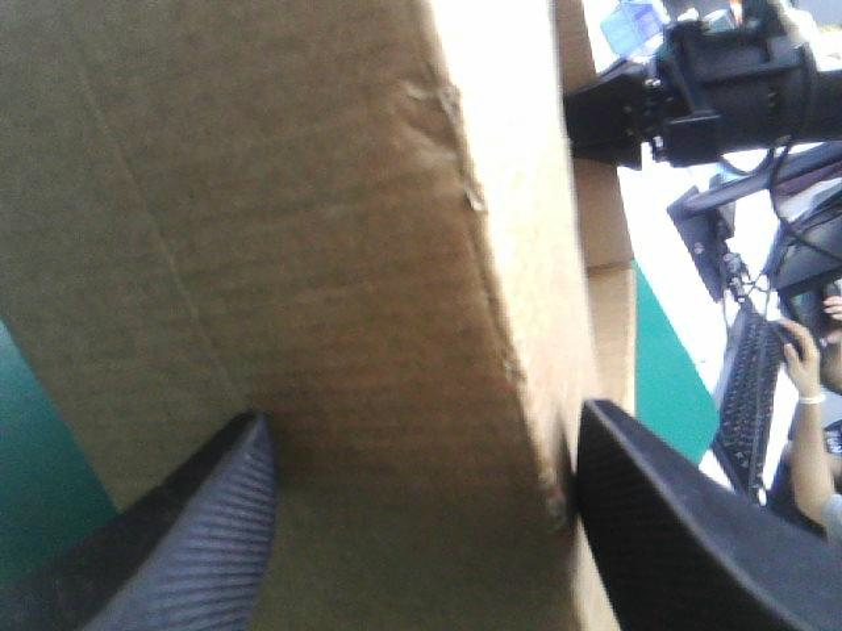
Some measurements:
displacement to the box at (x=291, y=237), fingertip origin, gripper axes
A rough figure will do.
left by 2 cm, up by 4 cm, back by 1 cm

